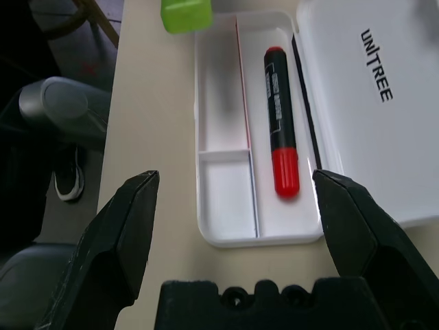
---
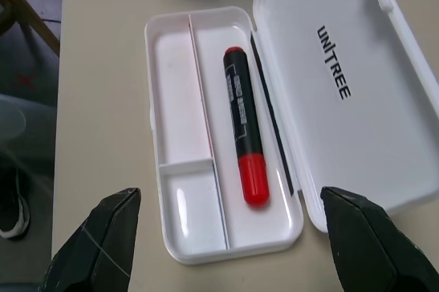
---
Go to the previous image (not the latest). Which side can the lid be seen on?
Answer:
right
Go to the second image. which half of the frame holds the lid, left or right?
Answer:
right
